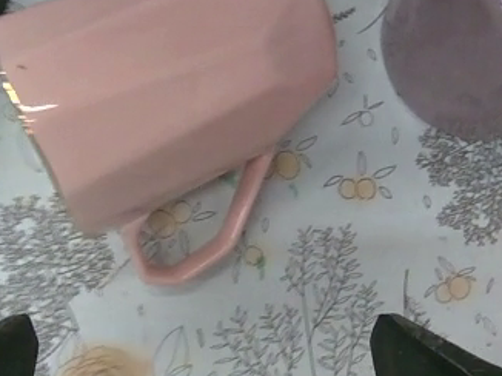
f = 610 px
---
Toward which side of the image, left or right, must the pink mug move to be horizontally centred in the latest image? right
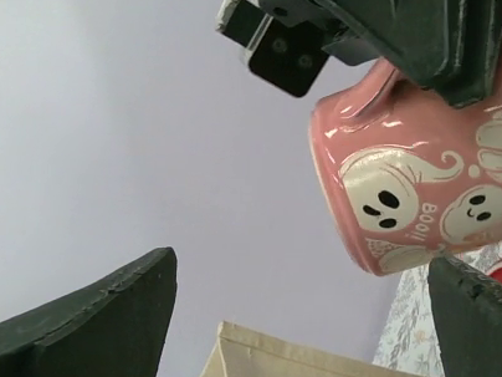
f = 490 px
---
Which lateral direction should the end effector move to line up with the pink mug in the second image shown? right
